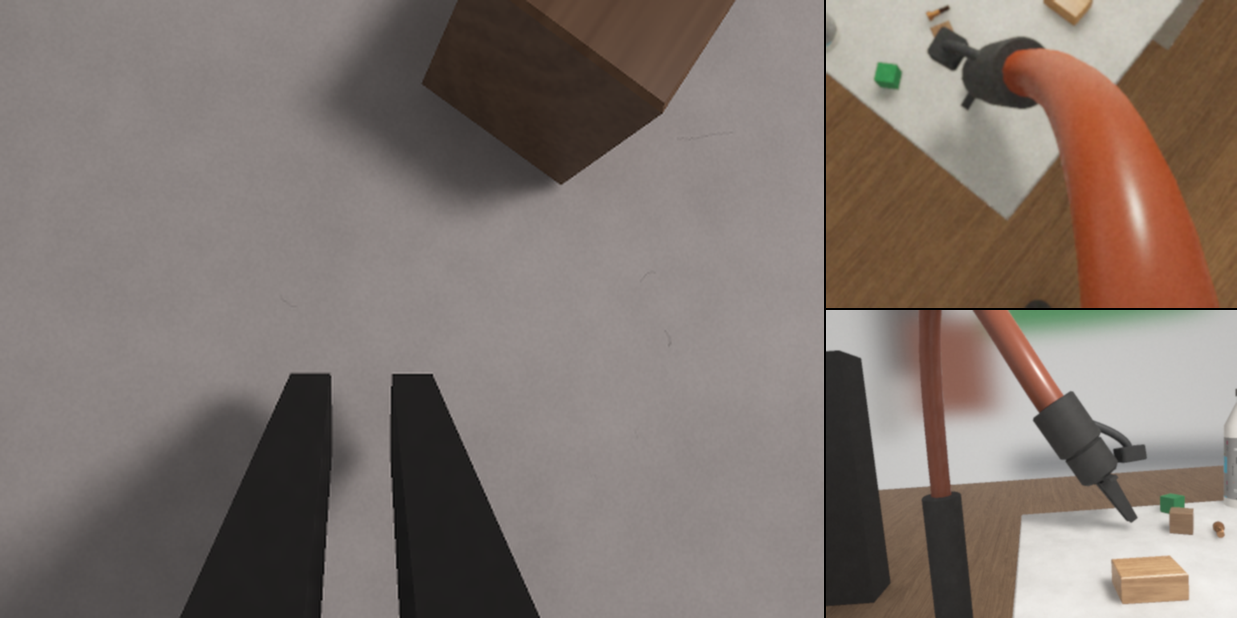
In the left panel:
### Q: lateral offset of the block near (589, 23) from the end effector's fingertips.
30 millimeters to the right

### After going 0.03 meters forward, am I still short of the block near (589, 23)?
no

